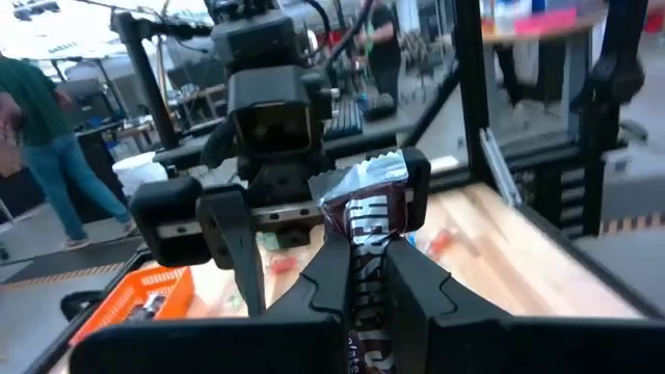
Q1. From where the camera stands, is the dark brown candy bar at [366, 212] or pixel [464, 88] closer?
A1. the dark brown candy bar at [366, 212]

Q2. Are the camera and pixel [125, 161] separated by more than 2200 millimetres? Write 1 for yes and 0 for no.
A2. 1

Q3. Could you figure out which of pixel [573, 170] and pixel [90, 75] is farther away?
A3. pixel [90, 75]

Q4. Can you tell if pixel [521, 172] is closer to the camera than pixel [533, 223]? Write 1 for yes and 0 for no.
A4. 0

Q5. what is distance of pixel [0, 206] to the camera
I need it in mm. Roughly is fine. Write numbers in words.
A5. four thousand eighty-one millimetres

